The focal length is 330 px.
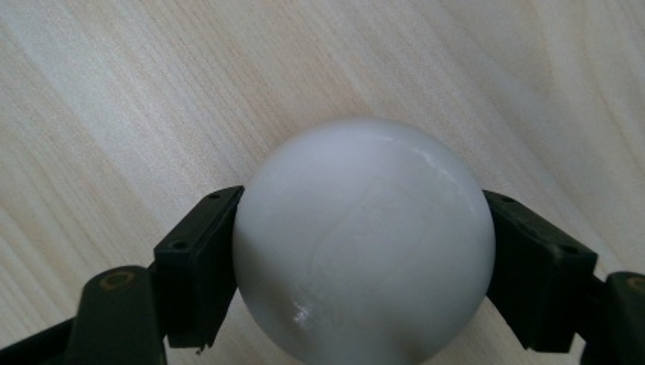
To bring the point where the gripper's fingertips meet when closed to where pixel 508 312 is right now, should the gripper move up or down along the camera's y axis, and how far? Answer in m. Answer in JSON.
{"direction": "down", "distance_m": 0.024}

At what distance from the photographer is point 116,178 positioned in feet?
0.365

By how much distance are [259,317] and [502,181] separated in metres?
0.089

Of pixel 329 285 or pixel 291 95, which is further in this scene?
pixel 291 95

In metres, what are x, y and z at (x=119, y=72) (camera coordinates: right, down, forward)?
(-0.067, -0.036, 0.108)

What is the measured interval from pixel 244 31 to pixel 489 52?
0.263 feet

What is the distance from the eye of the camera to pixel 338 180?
0.070 meters

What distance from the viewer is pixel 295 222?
0.071 metres

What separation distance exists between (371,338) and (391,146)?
0.042 meters

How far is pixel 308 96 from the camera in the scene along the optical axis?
0.357ft

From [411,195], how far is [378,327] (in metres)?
0.030

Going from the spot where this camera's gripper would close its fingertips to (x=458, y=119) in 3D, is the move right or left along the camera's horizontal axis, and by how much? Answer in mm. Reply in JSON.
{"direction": "right", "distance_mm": 37}

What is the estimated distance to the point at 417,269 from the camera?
0.070m

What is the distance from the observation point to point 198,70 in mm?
108

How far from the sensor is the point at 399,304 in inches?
2.79

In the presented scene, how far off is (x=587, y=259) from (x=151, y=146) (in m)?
0.121

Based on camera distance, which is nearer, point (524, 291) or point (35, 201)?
point (524, 291)

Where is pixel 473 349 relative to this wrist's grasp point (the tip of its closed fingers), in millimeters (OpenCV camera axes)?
(45, 53, 5)

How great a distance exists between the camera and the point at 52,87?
0.108 m

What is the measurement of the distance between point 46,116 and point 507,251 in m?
0.144

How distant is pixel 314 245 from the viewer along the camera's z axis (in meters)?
0.071

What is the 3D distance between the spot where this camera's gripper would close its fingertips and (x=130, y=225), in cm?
7.5

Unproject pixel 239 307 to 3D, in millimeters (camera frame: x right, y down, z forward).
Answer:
(-29, 44, 115)

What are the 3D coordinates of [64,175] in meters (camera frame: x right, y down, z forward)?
(-0.087, -0.002, 0.111)

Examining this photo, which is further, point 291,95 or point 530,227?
point 291,95
